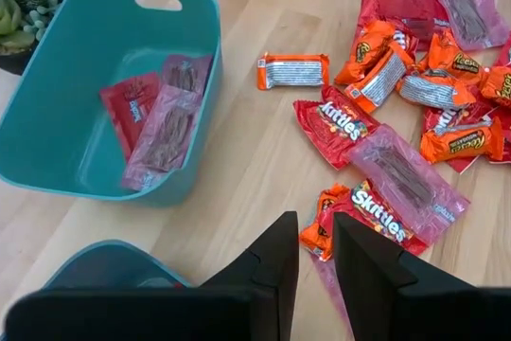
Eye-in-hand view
(1) if the hand moves 20cm straight ahead, does it still fall short of the dark teal bin at pixel (109, 43)
Solution: yes
(2) Report the horizontal and vertical correction that brings the gripper in line with the dark teal bin at pixel (109, 43). Answer in a sentence.
Solution: Getting the TCP in line with the dark teal bin at pixel (109, 43) takes 20.3cm to the left and 7.5cm up.
(3) I'm aiming for the red packet at pixel (336, 123): left or right from here? Answer in a sentence.
Solution: Relative to the gripper, the red packet at pixel (336, 123) is on the right.
(4) Is the orange candy at pixel (460, 141) located at the right of the gripper, in this picture?
Solution: yes
(5) What's the approach-axis offset to the orange candy at pixel (460, 141) from the fingertips? Answer in a sentence.
Solution: The gripper's remaining advance to be level with the orange candy at pixel (460, 141) is 17.9cm.
(6) fingertips to the red packet at pixel (336, 123), forward component along the gripper's axis only? Answer in a sentence.
Solution: Along where the gripper points, the separation between its tips and the red packet at pixel (336, 123) is 20.5cm.
